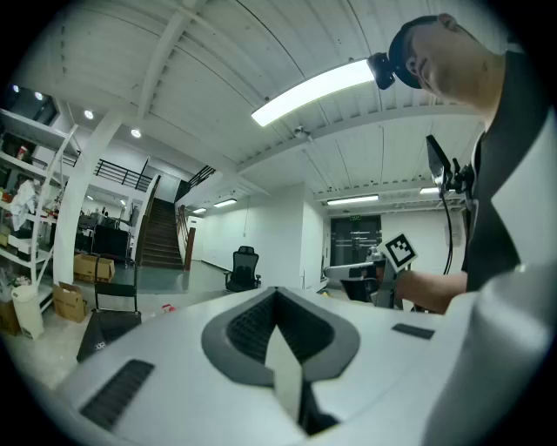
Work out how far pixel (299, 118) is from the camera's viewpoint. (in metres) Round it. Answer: Around 1.50 metres.
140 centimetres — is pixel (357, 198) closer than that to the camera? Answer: No.
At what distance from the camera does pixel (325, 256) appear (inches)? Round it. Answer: Around 172 inches.
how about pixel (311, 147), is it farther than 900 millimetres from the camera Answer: Yes.
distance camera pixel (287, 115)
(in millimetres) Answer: Around 1469 millimetres.
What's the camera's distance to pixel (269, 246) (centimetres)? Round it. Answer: Around 329 centimetres.
